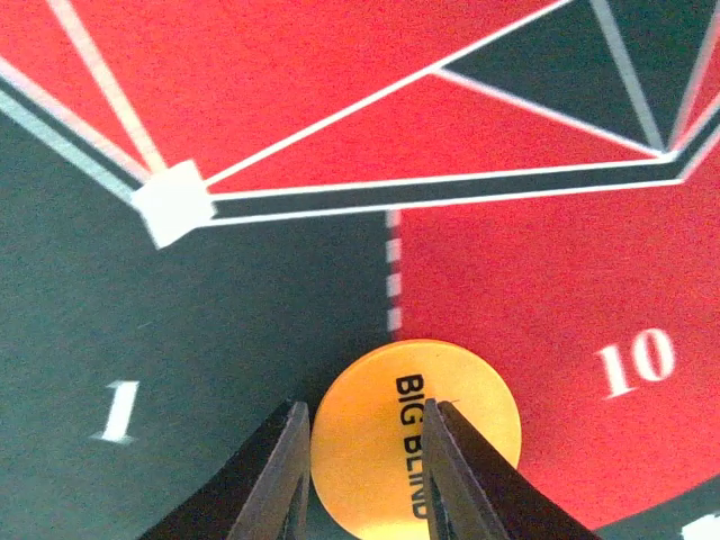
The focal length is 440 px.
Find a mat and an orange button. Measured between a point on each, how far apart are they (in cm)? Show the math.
Mat: pixel (506, 259), depth ≈ 9.9 cm
Orange button: pixel (478, 394), depth ≈ 9.6 cm
Difference in the image plane ≈ 3.1 cm
Depth difference = 9.9 - 9.6 = 0.3 cm
Total distance = √(difference in the image plane² + depth difference²) = √(3.1² + 0.3²) = 3.1 cm
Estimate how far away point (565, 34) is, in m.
0.10
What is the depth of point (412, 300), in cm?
9.7
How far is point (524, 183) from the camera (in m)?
0.10
